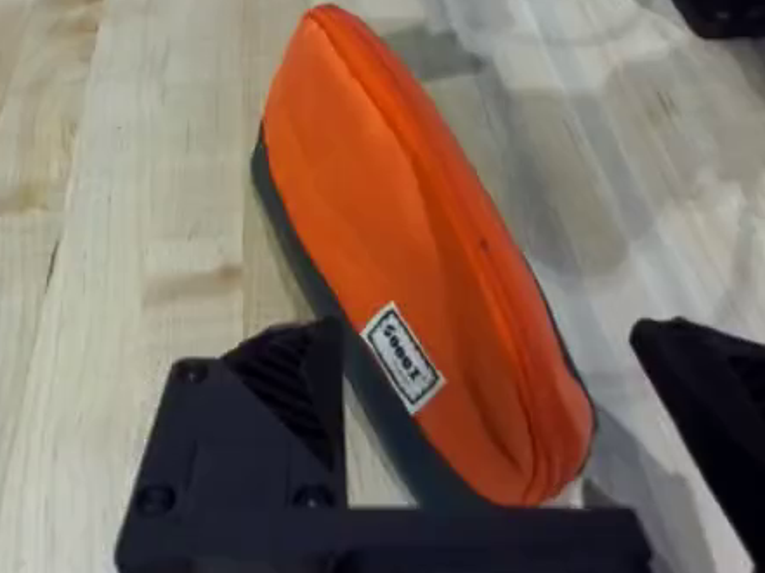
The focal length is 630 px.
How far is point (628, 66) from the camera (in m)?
0.387
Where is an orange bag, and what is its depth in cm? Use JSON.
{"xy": [408, 263], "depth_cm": 21.6}
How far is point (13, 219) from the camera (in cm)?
31.7
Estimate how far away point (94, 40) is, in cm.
39.8
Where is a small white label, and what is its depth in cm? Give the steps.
Pixel: (415, 377)
Edge pixels: (375, 317), (429, 399)
Apparent size = √((429 - 375)² + (399 - 317)²) = 98 px
Real size ≈ 3.6 cm
Depth = focal length · real size / apparent size = 630 · 3.6 / 98 = 23.1 cm
